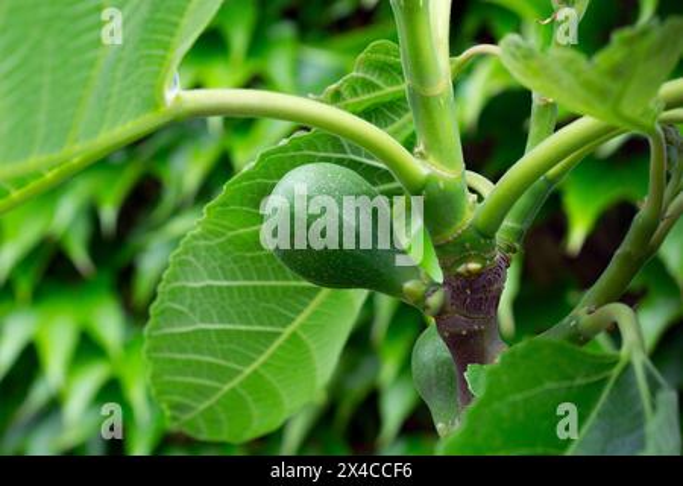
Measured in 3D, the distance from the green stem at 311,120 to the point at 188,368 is 14.1 cm.
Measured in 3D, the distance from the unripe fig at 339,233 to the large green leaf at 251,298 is 9.7 cm.
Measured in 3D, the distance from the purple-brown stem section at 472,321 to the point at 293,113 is 6.4 cm.
